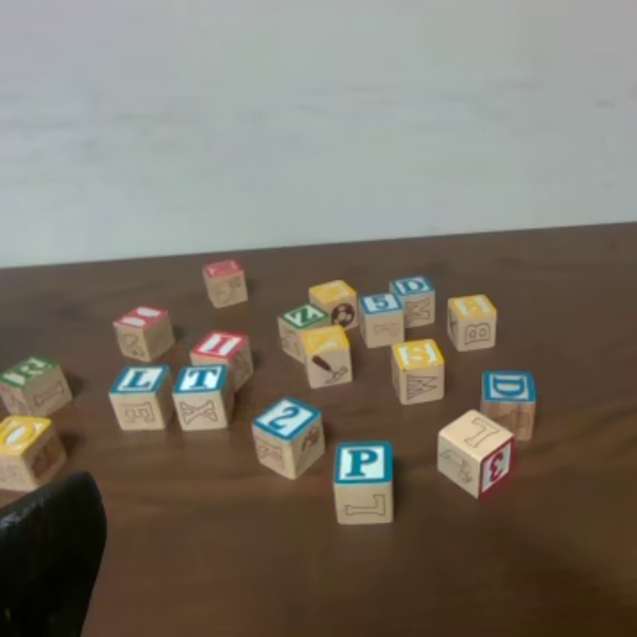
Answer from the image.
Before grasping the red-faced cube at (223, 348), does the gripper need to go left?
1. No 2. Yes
2.
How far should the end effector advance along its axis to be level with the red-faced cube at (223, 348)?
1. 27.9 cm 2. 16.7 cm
1.
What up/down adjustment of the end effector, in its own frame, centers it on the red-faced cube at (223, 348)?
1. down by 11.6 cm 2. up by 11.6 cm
1.
